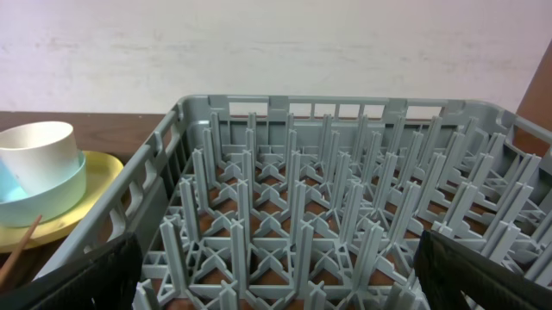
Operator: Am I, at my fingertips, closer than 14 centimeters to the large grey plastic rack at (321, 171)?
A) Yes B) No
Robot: B
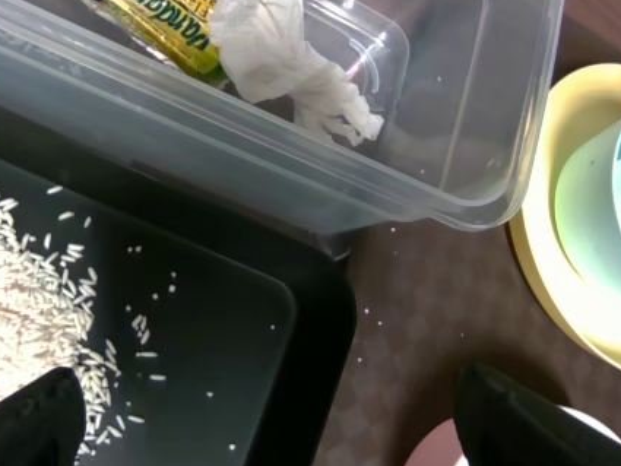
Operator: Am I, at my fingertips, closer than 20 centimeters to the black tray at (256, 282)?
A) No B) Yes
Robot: B
